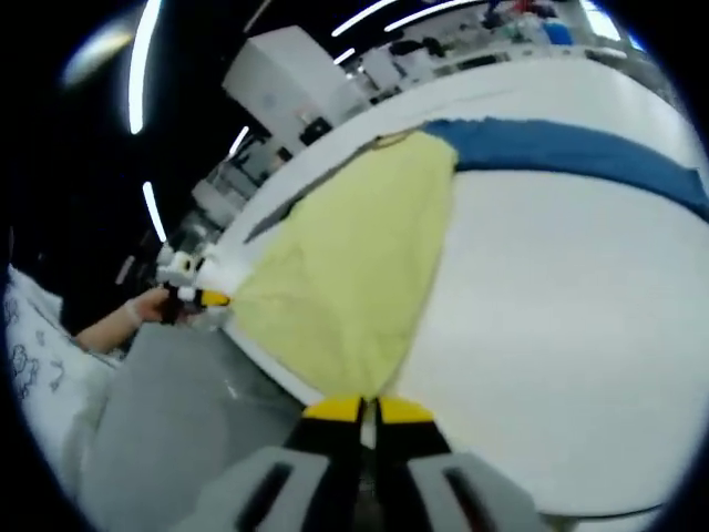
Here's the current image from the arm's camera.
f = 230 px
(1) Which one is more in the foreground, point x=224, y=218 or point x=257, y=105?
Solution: point x=257, y=105
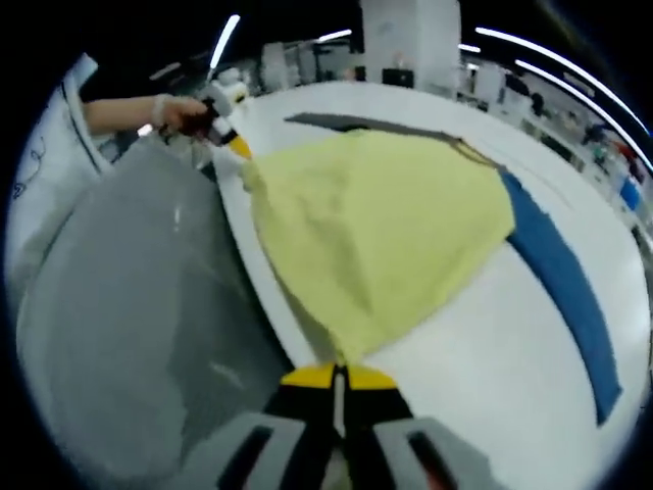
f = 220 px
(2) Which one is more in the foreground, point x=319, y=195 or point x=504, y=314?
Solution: point x=504, y=314
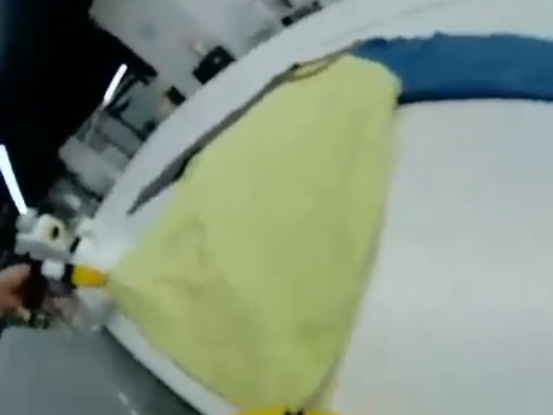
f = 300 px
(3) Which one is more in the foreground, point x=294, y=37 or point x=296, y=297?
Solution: point x=296, y=297
